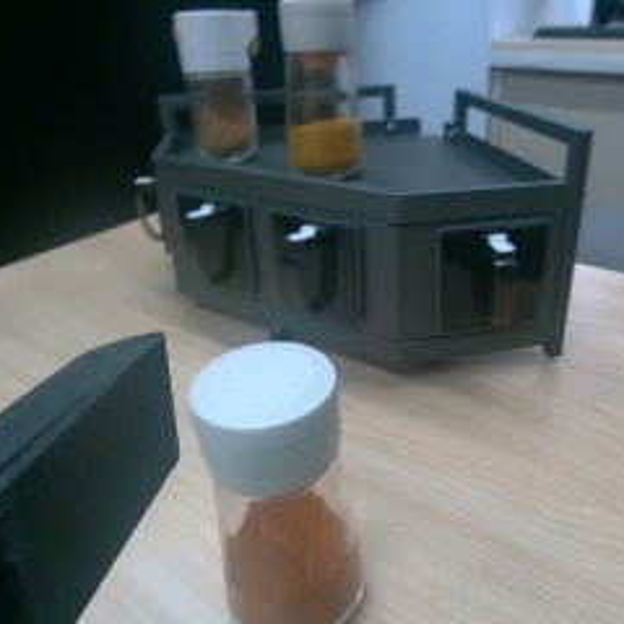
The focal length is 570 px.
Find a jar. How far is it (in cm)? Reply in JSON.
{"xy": [261, 396], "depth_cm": 23.5}
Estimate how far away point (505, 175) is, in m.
0.530
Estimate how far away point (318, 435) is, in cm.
23.5
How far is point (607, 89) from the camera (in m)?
1.605
